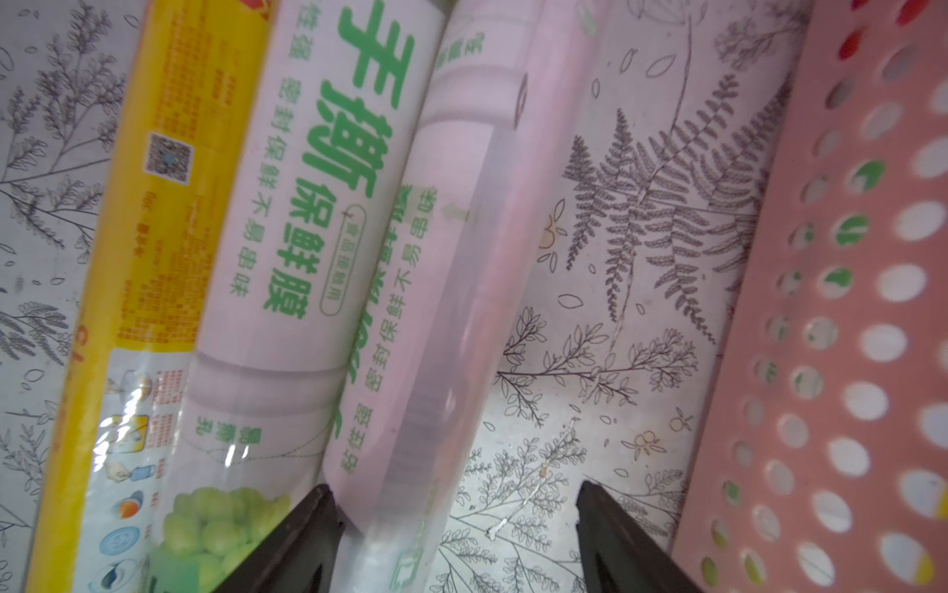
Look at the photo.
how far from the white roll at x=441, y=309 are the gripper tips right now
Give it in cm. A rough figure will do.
5

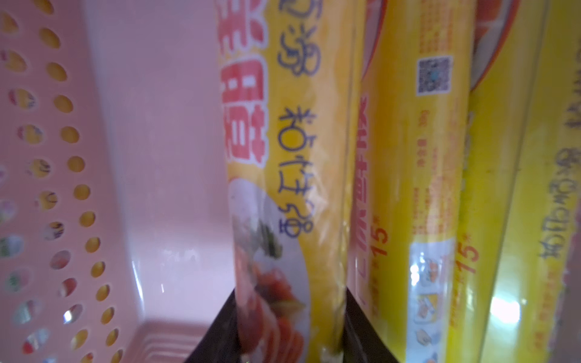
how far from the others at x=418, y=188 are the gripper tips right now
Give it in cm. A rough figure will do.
7

